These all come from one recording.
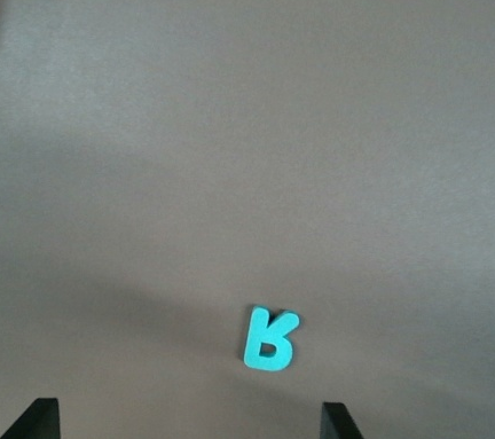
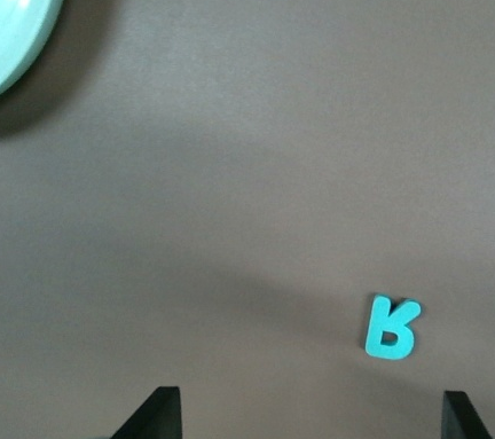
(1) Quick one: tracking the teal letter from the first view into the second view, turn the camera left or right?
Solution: Right
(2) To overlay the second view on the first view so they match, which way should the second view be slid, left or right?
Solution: Left
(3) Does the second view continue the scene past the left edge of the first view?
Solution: Yes
